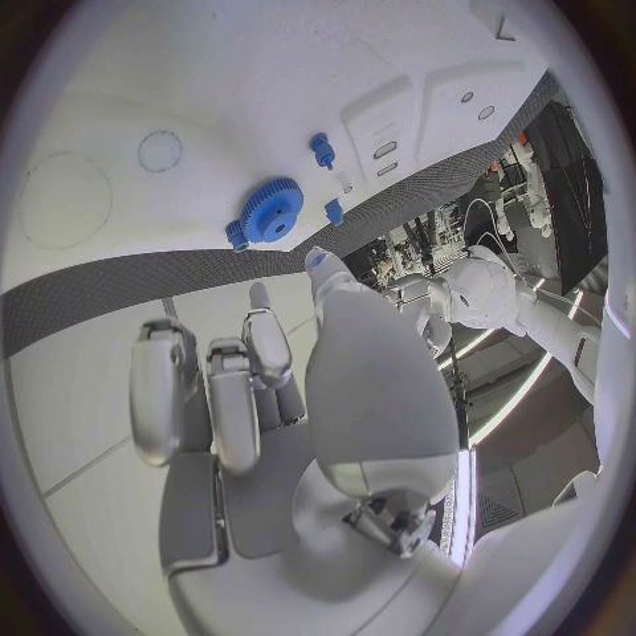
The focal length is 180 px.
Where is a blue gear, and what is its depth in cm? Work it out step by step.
Location: (270, 212)
Edges: (247, 237), (297, 186)
Span in pixels = sqrt((297 - 247)^2 + (237 - 186)^2) = 71 px
True span ≈ 5.8 cm
Depth = focal length * true span / span in pixels = 180 * 5.8 / 71 = 14.7 cm
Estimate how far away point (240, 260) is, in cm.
27.7
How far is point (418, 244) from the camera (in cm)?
65.5
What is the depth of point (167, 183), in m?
0.07
